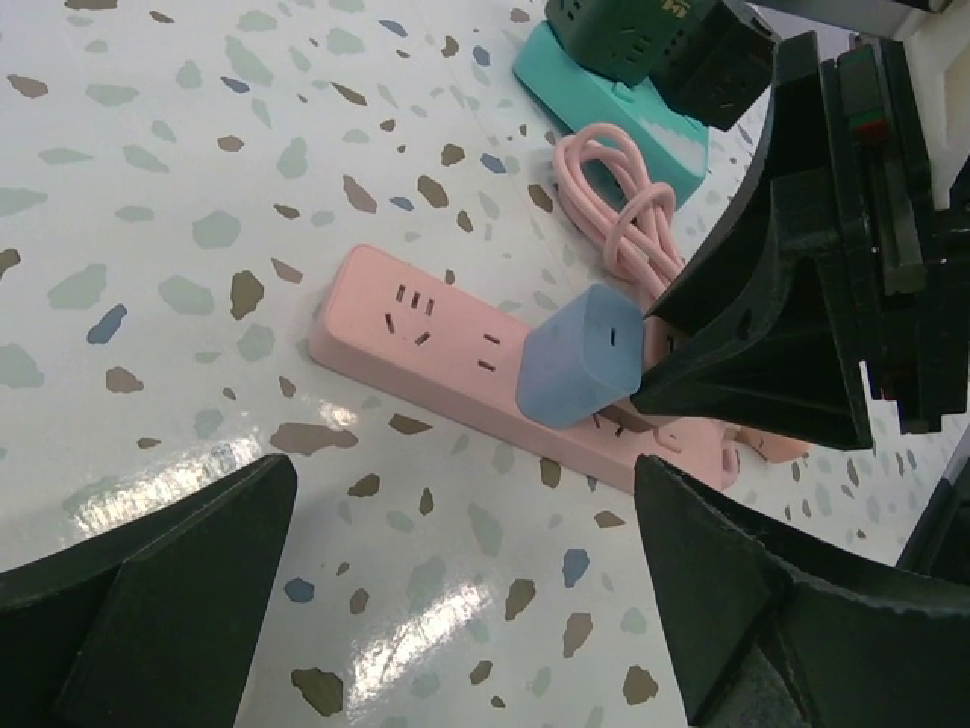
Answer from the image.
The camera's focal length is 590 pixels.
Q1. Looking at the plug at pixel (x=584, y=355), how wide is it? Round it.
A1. 2 inches

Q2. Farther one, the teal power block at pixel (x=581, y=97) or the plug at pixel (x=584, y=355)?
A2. the teal power block

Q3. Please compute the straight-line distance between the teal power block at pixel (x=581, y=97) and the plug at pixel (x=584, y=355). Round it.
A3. 8 inches

